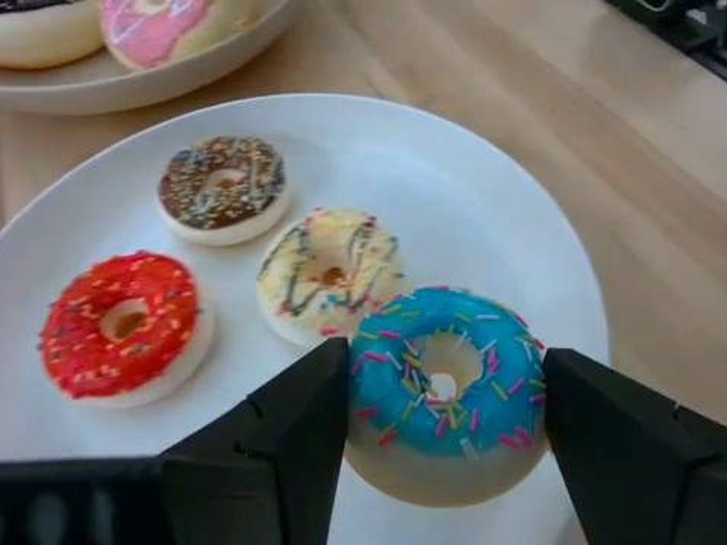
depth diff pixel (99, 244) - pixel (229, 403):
34 millimetres.
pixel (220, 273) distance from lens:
177 millimetres.
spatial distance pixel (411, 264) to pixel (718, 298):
112 millimetres.
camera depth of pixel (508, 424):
91 millimetres.
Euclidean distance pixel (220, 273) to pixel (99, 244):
46 millimetres.
